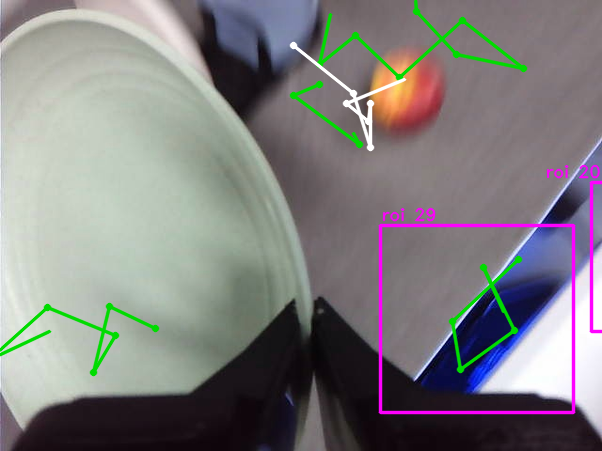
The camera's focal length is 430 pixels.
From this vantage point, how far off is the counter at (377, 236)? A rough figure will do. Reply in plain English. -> About 44 cm.
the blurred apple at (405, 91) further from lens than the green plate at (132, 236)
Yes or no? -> Yes
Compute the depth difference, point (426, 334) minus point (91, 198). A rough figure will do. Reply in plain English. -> It's 23 cm farther away.
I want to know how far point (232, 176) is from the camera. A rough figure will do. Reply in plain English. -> That's 14 cm.
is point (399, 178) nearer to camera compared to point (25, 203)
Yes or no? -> No
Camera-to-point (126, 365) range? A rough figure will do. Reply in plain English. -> The camera is 19 cm from point (126, 365).
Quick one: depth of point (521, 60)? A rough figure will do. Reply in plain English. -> It's 47 cm away.
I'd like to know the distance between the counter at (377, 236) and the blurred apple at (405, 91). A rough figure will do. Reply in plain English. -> About 15 cm apart.
